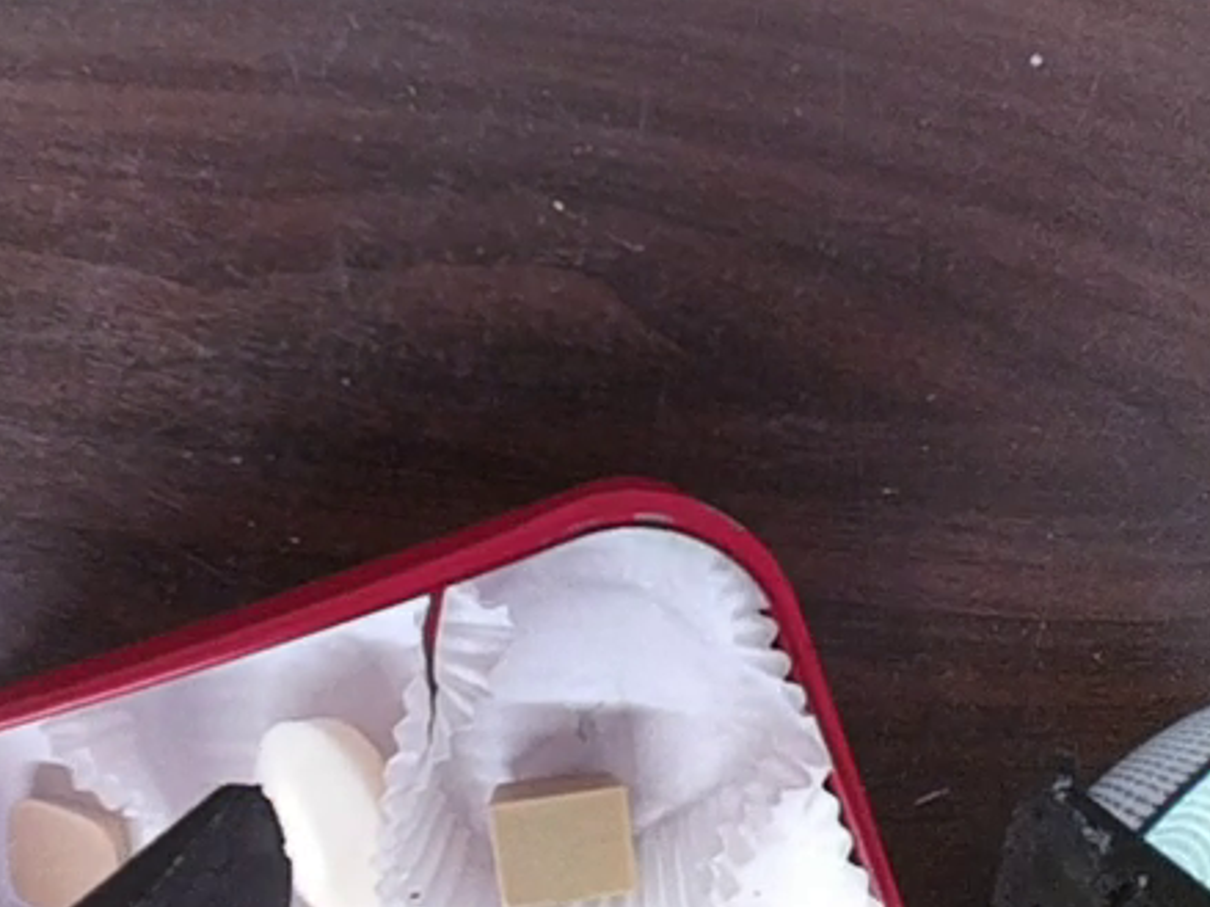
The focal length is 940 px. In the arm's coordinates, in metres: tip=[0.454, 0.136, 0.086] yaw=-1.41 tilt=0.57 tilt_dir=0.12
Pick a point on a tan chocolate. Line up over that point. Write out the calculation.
Tan chocolate: pixel (560, 831)
Going straight down, the gripper lands at: (633, 719)
Gap right in the picture ≈ -0.012 m
Gap up in the picture ≈ -0.017 m
Picture right, in the arm's axes = (cos(yaw), sin(yaw)) = (cos(-1.41), sin(-1.41)) = (0.160, -0.987)
Picture up, in the arm's axes = (-sin(yaw), cos(yaw)) = (0.987, 0.160)
Move = gap right × picture right + gap up × picture up = -0.012 × (0.160, -0.987) + (-0.017) × (0.987, 0.160) = (-0.019, 0.009) m
Target = tip + move = (0.454, 0.136) + (-0.019, 0.009) = (0.435, 0.145) m
Length of the move = √((-0.019)² + 0.009²) = 0.021 m
Lined up already (within 0.02 m)? 0.021 ≥ 0.02, so no
